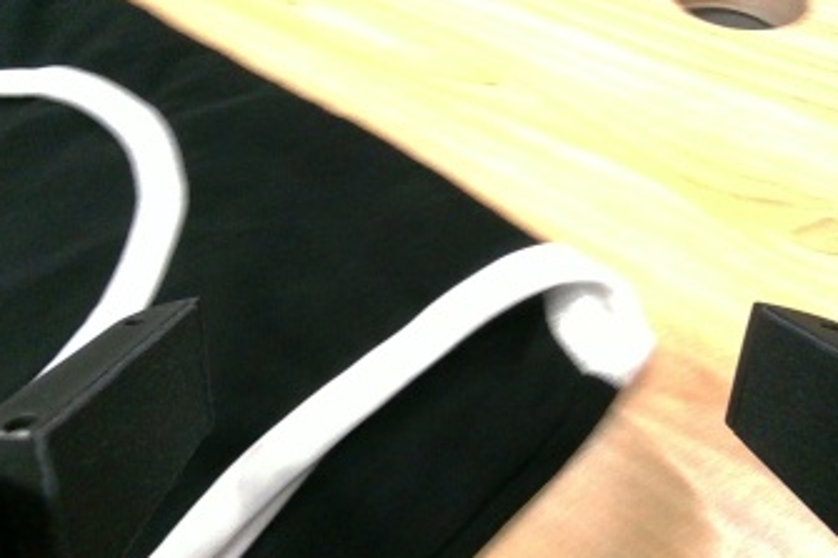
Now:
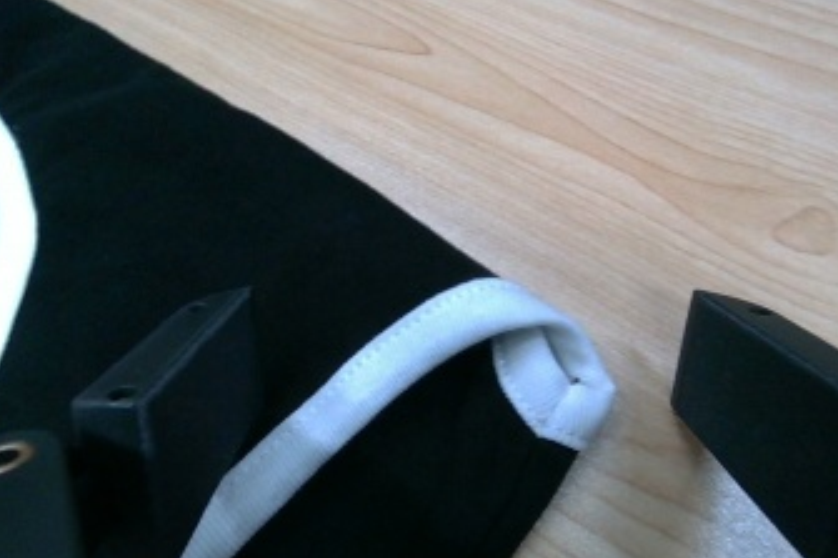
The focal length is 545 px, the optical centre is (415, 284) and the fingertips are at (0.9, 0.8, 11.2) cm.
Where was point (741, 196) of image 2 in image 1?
[766, 207]
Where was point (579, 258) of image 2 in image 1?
[624, 248]
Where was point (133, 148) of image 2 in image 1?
[255, 146]
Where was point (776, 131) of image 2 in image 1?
[798, 157]
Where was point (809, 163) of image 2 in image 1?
[825, 183]
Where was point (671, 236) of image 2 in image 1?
[705, 235]
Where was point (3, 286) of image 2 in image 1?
[153, 241]
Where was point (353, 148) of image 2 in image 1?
[434, 153]
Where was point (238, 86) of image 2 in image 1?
[341, 102]
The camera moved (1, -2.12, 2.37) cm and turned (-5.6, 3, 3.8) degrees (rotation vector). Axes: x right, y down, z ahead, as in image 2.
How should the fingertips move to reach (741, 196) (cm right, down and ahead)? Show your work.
Same point in image 1: (766, 207)
Lens distortion: small
Corrected for the turn = (766, 207) rotated by (5.6, -3, -3.8) degrees = (726, 133)
Shift in y = 133 - 196 = -63 px
Pixels from centre = 133 - 284 = -151 px
Depth = (focal length * move down - pixels from centre * move ahead) / shift = (545 * (-2.12) - (-151) * 2.37) / (-63) = (-1155.4 - (-357.87)) / (-63) = -797.53 / (-63) = 12.7 cm
Right of the camera = (x - centre x) * depth / focal length = (741 - 415) * 12.7 / 545 = 7.6 cm
Down from the camera = (y - centre y) * depth / focal length = (196 - 284) * 12.7 / 545 = -2.1 cm
From the fingertips = (right, down, depth) - fingertips = (7.6, -2.1, 12.7) - (0.9, 0.8, 11.2) = (6.7, -2.9, 1.5) cm
Would closing now pinch that exact spot? no
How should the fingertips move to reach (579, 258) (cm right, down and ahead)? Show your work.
Same point in image 1: (624, 248)
Lens distortion: small
Corrected for the turn = (624, 248) rotated by (5.6, -3, -3.8) degrees = (590, 182)
Shift in y = 182 - 258 = -76 px
Pixels from centre = 182 - 284 = -102 px
Depth = (focal length * move down - pixels from centre * move ahead) / shift = (545 * (-2.12) - (-102) * 2.37) / (-76) = (-1155.4 - (-241.74)) / (-76) = -913.66 / (-76) = 12.0 cm
Right of the camera = (x - centre x) * depth / focal length = (579 - 415) * 12.0 / 545 = 3.6 cm
Down from the camera = (y - centre y) * depth / focal length = (258 - 284) * 12.0 / 545 = -0.6 cm
From the fingertips = (right, down, depth) - fingertips = (3.6, -0.6, 12.0) - (0.9, 0.8, 11.2) = (2.7, -1.4, 0.8) cm
Would closing now pinch that exact spot? maybe
